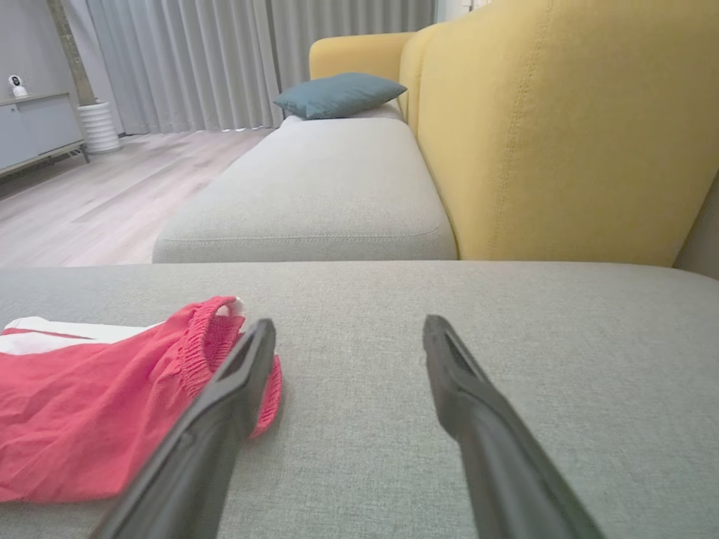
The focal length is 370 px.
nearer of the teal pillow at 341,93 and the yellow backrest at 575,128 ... The yellow backrest
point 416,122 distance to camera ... 1.55 m
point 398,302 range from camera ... 0.37 m
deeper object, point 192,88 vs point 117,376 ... Point 192,88
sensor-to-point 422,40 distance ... 1.53 m
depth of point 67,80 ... 2.90 m
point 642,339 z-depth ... 0.32 m
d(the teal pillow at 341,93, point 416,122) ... 0.36 m
